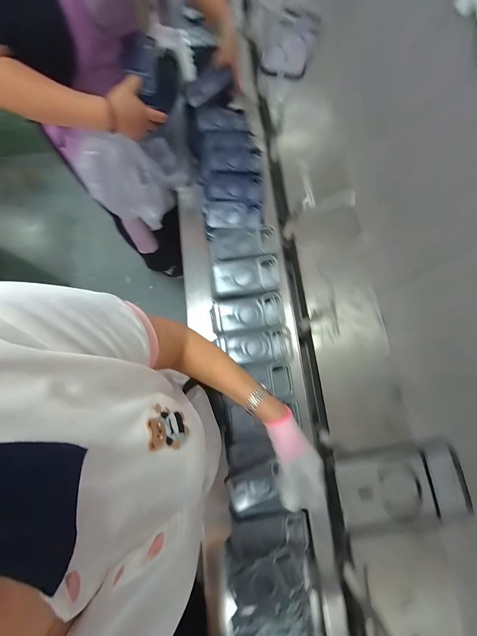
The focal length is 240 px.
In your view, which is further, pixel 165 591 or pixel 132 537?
pixel 165 591

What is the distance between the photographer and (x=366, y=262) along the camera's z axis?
69.8 cm

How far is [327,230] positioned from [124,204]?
60.3 cm

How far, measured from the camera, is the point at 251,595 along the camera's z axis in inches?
19.47

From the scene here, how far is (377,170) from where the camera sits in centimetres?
59.8

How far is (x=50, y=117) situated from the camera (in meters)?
0.541

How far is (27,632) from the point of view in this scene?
4.90 inches

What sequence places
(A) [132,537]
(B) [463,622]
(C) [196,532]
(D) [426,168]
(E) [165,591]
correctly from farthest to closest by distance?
(D) [426,168] → (B) [463,622] → (C) [196,532] → (E) [165,591] → (A) [132,537]

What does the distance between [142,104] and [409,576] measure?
3.859ft

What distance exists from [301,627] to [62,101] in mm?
1178

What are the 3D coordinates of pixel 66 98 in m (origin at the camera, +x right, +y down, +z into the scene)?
(-0.367, -0.469, 0.514)

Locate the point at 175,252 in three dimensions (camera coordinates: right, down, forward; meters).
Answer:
(-0.360, -0.372, 1.369)

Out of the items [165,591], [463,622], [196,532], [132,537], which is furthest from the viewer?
[463,622]

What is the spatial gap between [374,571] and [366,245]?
0.781 metres

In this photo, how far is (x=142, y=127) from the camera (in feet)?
2.008

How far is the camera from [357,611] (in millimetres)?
563

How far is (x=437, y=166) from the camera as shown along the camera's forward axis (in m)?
0.557

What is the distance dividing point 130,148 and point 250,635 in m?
1.132

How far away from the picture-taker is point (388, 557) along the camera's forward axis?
1.757 feet

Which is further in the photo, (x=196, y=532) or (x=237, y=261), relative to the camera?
(x=237, y=261)

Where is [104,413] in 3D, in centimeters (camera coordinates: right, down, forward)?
(-10.5, 7.5, 18.8)

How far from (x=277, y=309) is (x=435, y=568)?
0.601 metres

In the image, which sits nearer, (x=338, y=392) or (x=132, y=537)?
(x=132, y=537)
